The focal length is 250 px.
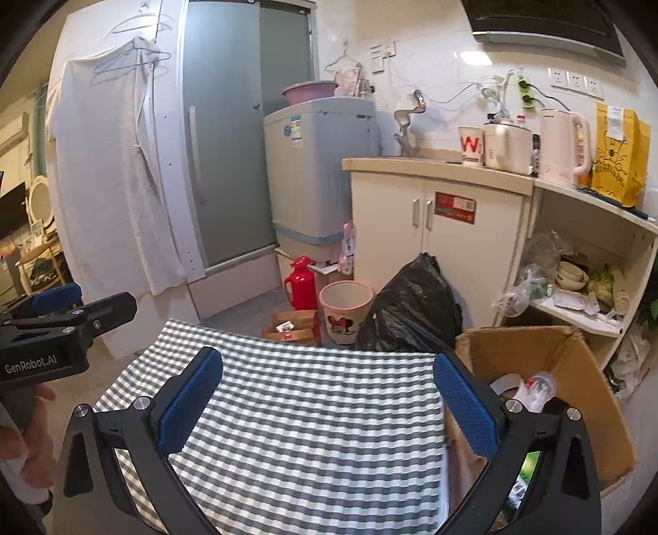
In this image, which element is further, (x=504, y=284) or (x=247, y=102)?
(x=247, y=102)

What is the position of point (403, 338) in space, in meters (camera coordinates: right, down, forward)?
(0.247, 0.206, 0.806)

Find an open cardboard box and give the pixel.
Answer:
(576, 371)

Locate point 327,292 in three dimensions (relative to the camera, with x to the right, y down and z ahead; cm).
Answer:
(-0.4, 7.3, 116.4)

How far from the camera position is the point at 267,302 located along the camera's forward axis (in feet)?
4.984

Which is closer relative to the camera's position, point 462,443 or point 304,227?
point 462,443

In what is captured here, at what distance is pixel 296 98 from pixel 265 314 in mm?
1206

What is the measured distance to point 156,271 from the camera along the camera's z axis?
41.11 inches

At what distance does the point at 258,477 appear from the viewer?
232mm

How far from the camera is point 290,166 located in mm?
1108

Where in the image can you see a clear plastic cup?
(539,389)

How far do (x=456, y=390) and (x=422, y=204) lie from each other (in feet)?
2.668

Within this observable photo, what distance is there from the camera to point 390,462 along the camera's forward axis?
0.242 m

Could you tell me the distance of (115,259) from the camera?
2.938 feet

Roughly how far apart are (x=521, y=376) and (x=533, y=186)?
50.0cm

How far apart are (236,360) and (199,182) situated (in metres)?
1.076

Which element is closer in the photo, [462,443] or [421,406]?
[462,443]

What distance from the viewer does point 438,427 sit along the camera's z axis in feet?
0.877

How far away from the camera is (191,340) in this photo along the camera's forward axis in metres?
0.458
